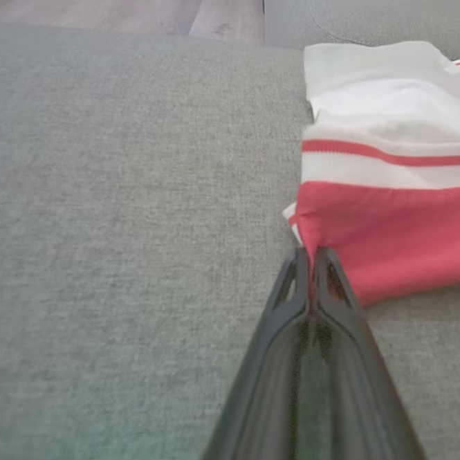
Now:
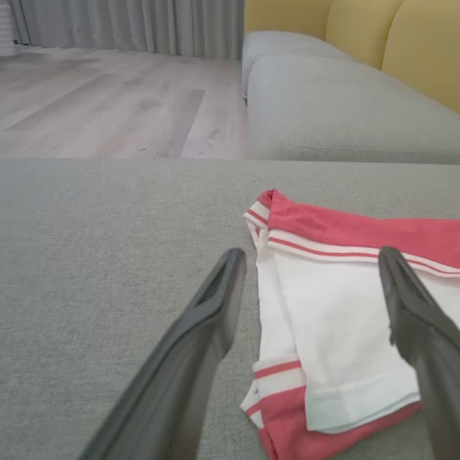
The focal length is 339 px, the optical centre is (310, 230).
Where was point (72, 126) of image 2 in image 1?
[53, 7]
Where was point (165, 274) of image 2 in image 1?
[162, 266]
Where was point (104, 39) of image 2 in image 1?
out of view
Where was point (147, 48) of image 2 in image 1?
out of view
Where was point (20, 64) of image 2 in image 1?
out of view
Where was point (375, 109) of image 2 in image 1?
[450, 2]
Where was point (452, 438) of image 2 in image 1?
on the gripper
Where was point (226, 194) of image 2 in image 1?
[271, 95]
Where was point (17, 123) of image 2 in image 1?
out of view
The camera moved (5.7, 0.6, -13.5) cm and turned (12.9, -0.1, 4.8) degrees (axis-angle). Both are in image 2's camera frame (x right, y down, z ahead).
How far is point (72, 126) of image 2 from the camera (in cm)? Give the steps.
Same point in image 1: (53, 7)
Lens distortion: too large to triangulate
Depth by eye ≈ 143.7 cm
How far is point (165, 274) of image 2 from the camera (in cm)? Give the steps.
Same point in image 1: (162, 266)
Lens distortion: small
With the camera's turn undone = (162, 266) rotated by (-12.9, 0.1, -4.8) degrees = (162, 360)
Shift in y = 360 - 274 = 86 px
Pixels from centre = 360 - 230 = 130 px
Depth = (focal length × move down - pixels from centre × move ahead) / shift = (339 × 0.6 - 130 × (-13.5)) / 86 = (203.4 - (-1755)) / 86 = 1958.4 / 86 = 22.8 cm
